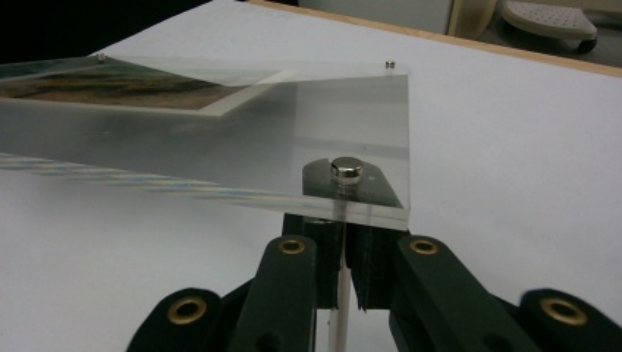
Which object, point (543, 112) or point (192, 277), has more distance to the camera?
Point (543, 112).
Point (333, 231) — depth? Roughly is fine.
Roughly 8 centimeters.
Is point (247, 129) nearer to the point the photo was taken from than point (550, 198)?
No.
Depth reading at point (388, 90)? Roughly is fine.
Roughly 26 centimeters.
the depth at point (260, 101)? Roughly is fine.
Roughly 26 centimeters.
